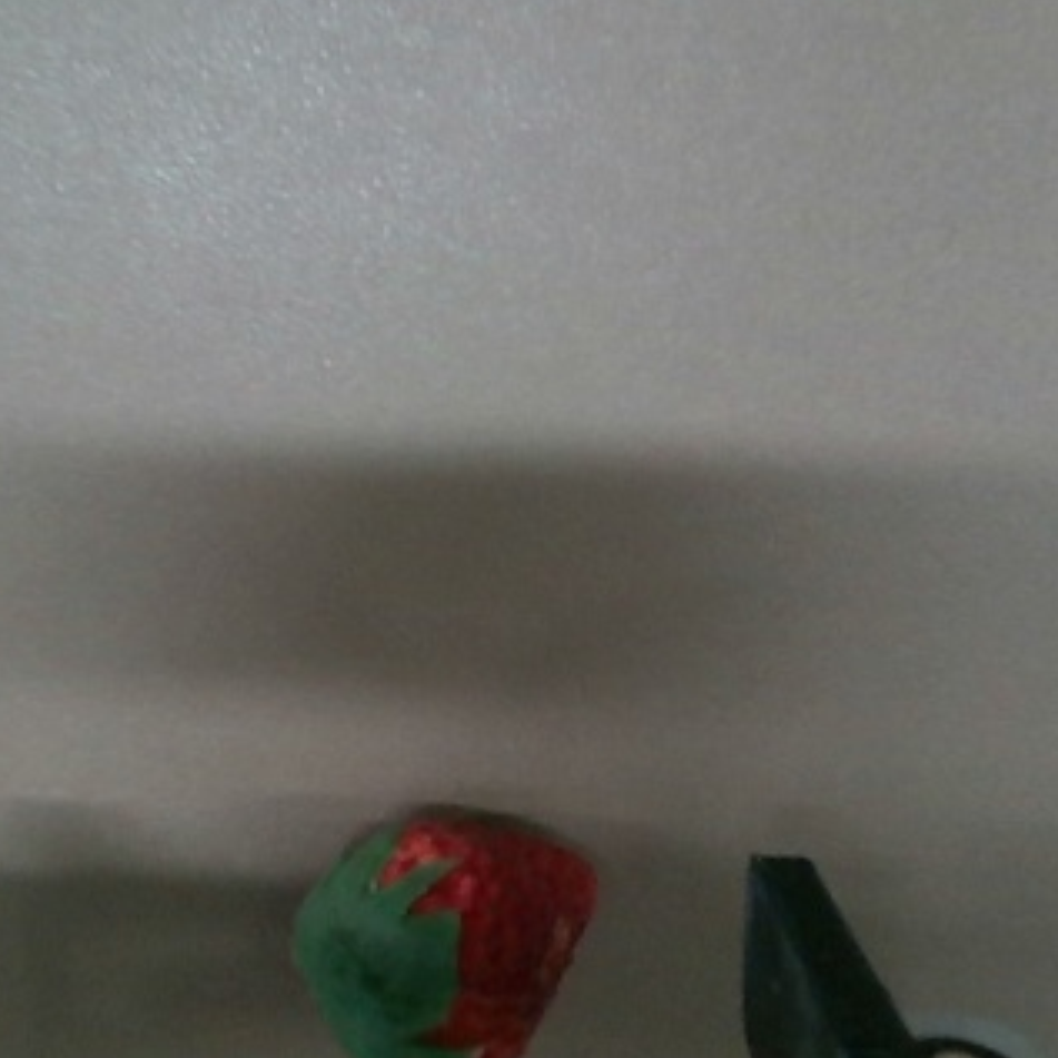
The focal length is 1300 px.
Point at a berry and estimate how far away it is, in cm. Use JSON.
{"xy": [445, 949], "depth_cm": 14.5}
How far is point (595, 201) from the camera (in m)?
0.16
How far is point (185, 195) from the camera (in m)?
0.16
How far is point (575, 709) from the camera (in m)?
0.16
